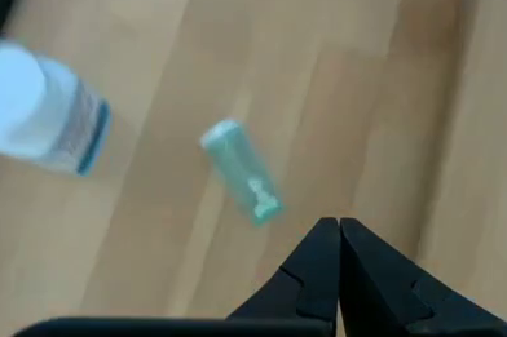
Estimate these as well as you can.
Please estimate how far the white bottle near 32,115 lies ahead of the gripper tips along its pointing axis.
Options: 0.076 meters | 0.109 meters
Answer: 0.076 meters
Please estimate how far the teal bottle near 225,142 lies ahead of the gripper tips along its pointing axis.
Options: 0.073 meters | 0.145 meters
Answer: 0.145 meters
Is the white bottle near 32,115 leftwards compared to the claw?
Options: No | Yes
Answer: Yes
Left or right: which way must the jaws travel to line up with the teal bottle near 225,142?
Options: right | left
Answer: left
